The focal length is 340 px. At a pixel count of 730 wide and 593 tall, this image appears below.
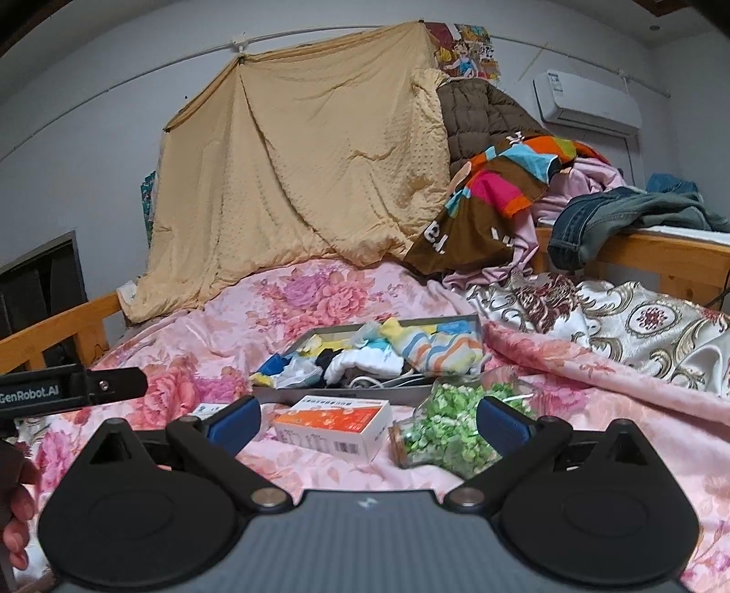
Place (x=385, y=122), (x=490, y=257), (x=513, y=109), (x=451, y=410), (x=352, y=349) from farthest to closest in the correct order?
(x=385, y=122) > (x=513, y=109) > (x=490, y=257) > (x=352, y=349) > (x=451, y=410)

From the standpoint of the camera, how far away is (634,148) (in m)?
1.536

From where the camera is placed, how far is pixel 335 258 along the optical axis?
1.013 meters

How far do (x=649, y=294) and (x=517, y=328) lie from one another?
0.240 m

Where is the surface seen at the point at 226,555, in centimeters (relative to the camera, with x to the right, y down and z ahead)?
(-2.2, 3.7, 3.9)

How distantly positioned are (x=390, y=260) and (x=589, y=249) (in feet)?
1.944

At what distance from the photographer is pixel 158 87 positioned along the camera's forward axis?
1130 mm

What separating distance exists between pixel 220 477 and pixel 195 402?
512 mm

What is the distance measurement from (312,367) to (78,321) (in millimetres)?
631

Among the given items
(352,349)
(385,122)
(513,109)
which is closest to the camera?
(352,349)

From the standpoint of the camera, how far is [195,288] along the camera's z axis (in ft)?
3.172

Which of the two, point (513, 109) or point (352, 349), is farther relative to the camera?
point (513, 109)

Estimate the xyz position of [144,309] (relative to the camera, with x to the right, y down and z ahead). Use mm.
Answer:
(-641, -20, 815)

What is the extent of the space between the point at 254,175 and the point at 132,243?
74.3cm

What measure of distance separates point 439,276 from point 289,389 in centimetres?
55.9

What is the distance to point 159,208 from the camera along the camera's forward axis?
3.834 feet

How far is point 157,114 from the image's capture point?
1.171m

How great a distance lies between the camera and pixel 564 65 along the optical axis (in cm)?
136.2

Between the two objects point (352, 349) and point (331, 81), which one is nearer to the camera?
point (352, 349)

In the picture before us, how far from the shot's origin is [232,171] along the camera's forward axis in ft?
3.637

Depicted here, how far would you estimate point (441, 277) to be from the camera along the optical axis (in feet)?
2.919

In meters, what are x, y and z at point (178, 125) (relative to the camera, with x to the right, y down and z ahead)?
(-0.869, -0.875, 1.185)
